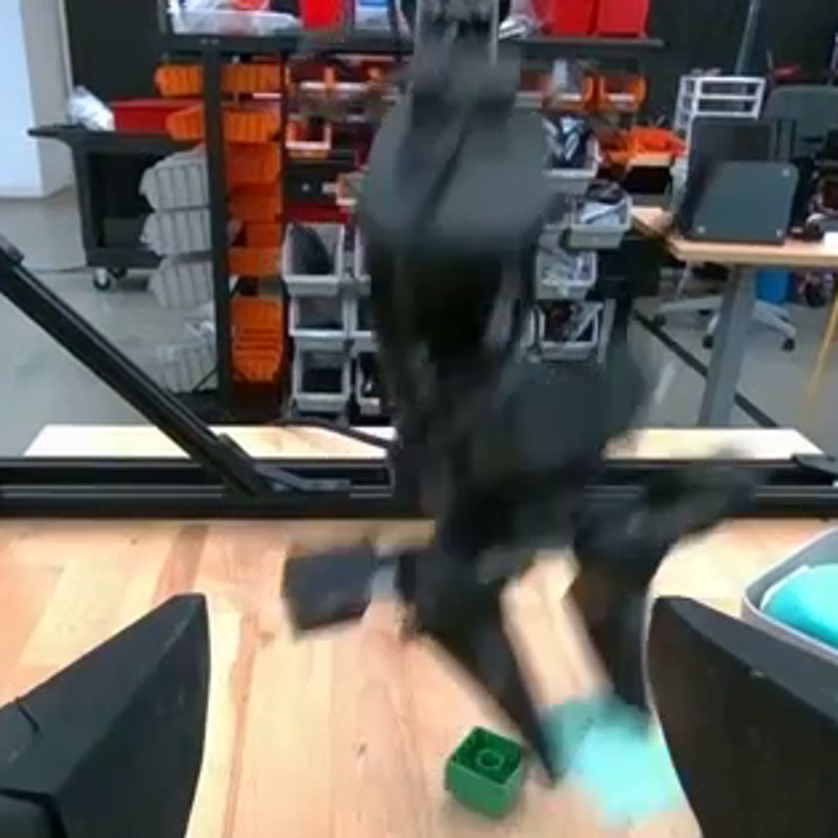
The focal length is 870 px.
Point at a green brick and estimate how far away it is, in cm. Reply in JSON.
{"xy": [487, 769], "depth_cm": 41.5}
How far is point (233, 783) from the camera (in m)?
0.430
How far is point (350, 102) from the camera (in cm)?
218.1
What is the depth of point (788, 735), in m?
0.078
